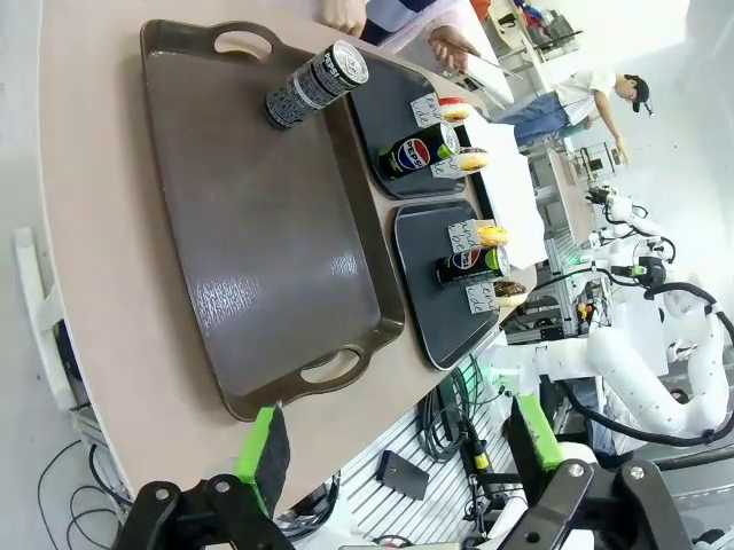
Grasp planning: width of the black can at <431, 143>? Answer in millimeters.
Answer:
47 millimeters
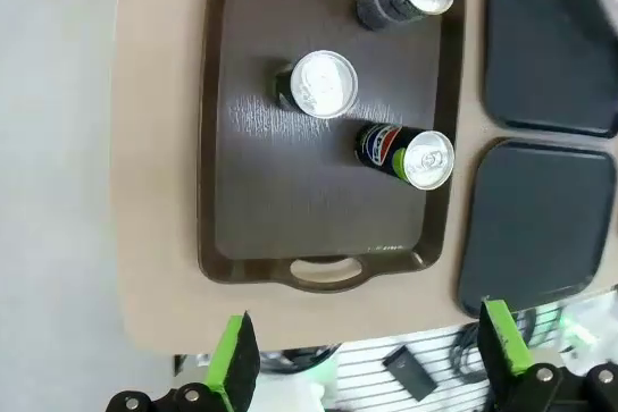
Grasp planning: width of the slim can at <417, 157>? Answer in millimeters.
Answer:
46 millimeters
